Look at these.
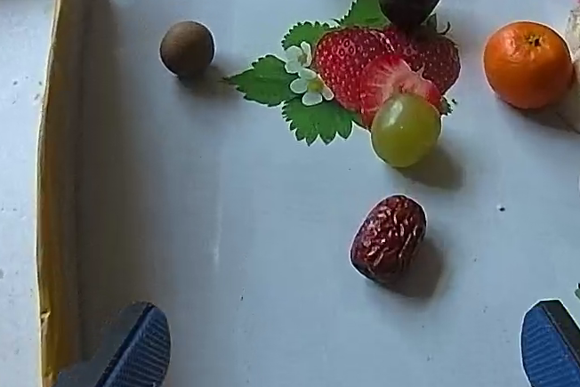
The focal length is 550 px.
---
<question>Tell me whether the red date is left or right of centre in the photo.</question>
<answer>Right.</answer>
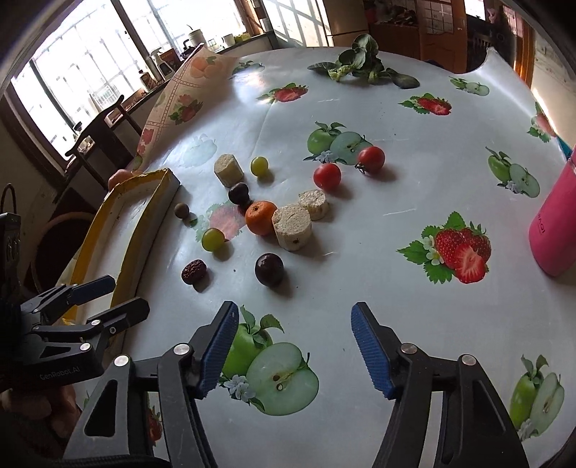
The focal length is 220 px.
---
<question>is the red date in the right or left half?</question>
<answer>Left.</answer>
